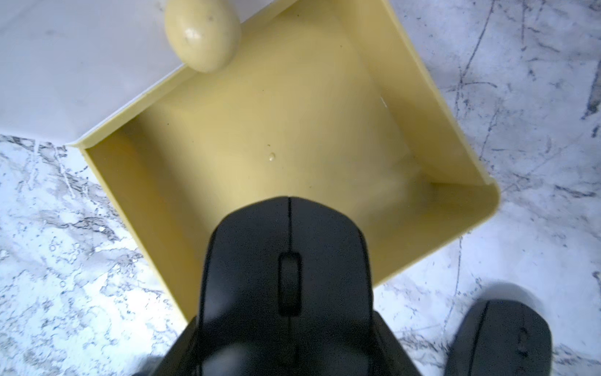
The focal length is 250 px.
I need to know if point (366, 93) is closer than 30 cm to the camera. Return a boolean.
True
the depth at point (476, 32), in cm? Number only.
20.7
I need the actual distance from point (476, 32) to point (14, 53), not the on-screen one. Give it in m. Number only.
0.275
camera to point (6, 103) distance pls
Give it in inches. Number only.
3.3
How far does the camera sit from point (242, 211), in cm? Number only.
8.0
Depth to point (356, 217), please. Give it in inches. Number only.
7.9
